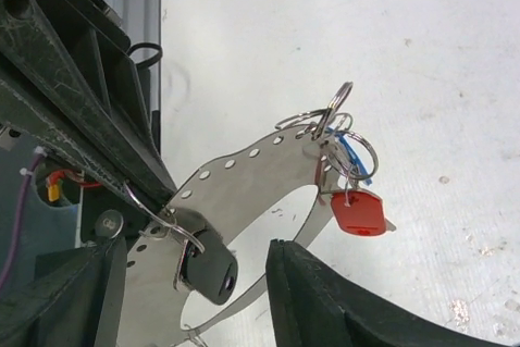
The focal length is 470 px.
* **grip width for the red key:** 0.021 meters
* **depth to the red key:** 0.191 meters
